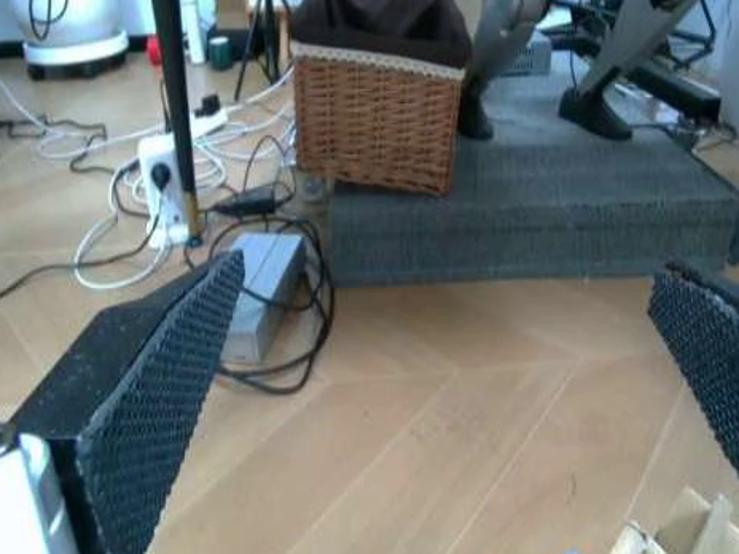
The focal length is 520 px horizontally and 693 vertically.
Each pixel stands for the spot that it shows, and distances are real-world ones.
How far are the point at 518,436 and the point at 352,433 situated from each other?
0.737ft

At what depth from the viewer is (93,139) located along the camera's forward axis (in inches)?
64.15

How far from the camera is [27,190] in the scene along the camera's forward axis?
1.370 meters

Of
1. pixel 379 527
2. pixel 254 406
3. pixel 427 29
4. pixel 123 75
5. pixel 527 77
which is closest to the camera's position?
pixel 379 527

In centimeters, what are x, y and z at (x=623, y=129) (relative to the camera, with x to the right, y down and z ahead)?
(58.1, -25.2, 112.6)

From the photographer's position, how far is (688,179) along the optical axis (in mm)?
965

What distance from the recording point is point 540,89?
1.422 metres

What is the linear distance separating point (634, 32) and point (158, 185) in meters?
1.007

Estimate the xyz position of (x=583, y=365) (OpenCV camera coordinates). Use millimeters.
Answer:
(333, 102, 774)

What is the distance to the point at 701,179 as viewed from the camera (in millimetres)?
962

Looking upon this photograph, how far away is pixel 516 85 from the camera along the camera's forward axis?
1.465 metres

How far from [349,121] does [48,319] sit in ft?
1.946

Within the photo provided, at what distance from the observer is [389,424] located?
2.361 feet

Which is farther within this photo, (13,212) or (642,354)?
(13,212)

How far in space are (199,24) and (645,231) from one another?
1.966 m

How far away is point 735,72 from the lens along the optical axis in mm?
1505

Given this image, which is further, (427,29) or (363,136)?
(427,29)

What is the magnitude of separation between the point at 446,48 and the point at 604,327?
44.0 centimetres

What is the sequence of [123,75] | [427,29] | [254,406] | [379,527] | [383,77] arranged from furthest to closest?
[123,75], [427,29], [383,77], [254,406], [379,527]

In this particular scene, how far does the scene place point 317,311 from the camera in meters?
0.909

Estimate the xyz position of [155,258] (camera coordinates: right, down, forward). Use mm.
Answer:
(-434, -29, 1082)

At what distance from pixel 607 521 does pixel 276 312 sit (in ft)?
1.794

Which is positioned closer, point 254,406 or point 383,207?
point 254,406
